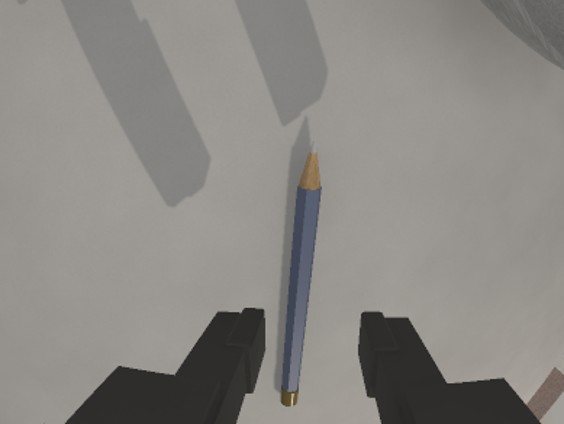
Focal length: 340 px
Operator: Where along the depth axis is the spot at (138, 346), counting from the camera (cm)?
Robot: The depth is 13.0 cm.
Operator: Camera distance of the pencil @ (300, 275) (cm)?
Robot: Roughly 12.6 cm from the viewpoint.
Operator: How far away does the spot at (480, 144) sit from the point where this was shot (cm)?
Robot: Estimated at 13.5 cm.
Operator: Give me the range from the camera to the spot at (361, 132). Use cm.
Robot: Around 12.0 cm.
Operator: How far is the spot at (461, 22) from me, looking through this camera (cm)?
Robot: Approximately 11.2 cm.
